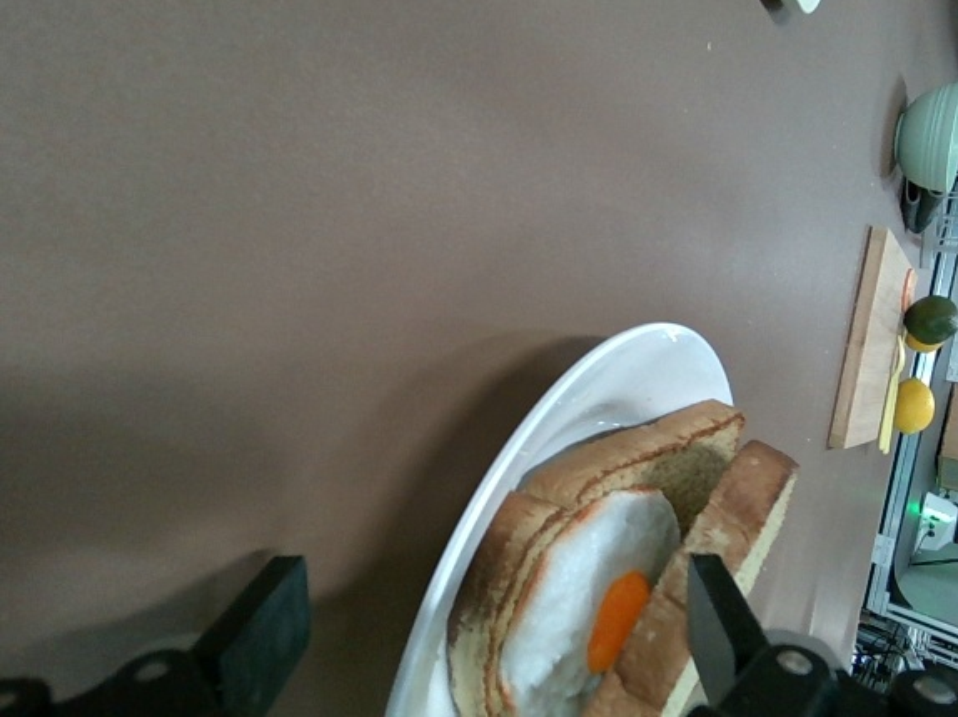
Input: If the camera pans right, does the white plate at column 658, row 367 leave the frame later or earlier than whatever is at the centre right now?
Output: Later
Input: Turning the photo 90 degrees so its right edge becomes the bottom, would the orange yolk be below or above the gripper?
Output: Below
